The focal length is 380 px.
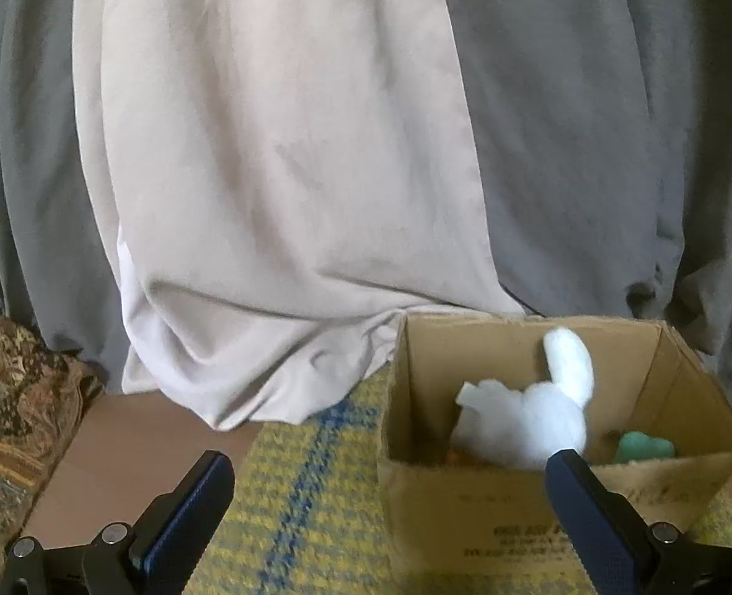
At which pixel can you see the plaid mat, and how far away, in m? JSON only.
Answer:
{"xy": [332, 544], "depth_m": 0.272}

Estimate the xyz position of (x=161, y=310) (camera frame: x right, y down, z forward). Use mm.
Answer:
(-208, 7, 350)

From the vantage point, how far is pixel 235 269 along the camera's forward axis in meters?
0.34

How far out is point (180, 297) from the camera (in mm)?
354

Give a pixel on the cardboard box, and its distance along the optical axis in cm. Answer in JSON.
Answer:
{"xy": [524, 528], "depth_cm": 18.1}

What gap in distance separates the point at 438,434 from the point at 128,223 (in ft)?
1.17

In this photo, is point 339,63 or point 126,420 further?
point 126,420

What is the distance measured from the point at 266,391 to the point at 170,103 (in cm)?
31.8

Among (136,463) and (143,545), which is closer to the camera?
(143,545)

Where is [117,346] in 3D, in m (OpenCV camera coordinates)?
(-0.430, 0.069, 0.556)

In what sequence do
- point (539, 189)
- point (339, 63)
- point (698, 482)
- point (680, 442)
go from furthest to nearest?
point (539, 189)
point (339, 63)
point (680, 442)
point (698, 482)

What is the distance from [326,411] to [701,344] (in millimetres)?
464

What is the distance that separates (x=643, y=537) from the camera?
53 millimetres

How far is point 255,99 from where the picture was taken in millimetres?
327

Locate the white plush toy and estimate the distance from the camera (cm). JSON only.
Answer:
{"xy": [530, 414], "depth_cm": 22.6}

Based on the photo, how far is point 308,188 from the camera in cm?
36.6

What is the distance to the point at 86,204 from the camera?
45.7cm

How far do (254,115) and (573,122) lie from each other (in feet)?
0.97

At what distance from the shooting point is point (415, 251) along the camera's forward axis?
37.9 centimetres

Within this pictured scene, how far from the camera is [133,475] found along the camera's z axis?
35.7 centimetres
